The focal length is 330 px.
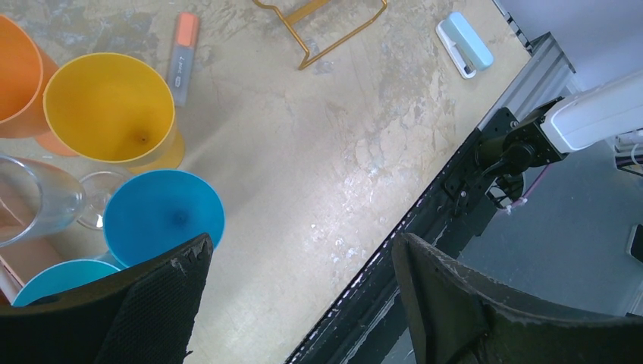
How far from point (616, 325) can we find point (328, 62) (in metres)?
0.478

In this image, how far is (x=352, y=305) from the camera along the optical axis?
1.531ft

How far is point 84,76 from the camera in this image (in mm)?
246

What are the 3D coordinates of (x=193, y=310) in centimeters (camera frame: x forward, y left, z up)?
(12.8, 5.2, -4.9)

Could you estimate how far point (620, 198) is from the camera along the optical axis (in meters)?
0.665

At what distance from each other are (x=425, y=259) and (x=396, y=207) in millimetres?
389

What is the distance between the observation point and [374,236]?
488 millimetres

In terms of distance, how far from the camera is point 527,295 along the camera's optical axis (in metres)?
0.084

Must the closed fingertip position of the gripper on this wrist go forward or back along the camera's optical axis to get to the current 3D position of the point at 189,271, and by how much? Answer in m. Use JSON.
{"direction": "back", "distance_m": 0.025}

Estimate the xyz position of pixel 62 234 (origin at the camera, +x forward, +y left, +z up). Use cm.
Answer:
(36.1, 29.5, -5.5)

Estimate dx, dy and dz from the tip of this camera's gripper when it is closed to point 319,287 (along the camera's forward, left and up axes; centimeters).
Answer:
(30.7, 0.2, -11.8)

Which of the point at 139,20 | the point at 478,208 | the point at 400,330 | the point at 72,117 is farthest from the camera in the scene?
the point at 478,208

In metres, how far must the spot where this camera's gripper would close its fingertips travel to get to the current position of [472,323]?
0.080

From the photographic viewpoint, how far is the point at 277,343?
17.02 inches

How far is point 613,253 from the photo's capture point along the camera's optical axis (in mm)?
648

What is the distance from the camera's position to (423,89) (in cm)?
53.0

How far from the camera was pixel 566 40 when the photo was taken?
612mm

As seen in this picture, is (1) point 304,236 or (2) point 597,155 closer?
(1) point 304,236

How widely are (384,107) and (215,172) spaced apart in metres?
0.268

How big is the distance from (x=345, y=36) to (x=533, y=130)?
291mm

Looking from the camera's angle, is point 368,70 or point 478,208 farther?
point 478,208

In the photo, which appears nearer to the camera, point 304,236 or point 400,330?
point 304,236

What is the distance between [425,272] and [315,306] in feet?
1.189

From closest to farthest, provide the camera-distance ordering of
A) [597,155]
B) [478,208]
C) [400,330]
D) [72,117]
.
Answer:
[72,117]
[400,330]
[478,208]
[597,155]

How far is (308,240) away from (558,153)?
0.340 meters

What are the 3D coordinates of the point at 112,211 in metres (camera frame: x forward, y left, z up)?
(0.242, 0.160, -0.020)

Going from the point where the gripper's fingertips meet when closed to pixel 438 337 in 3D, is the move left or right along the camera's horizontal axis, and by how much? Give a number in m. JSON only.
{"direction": "right", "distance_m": 0.044}
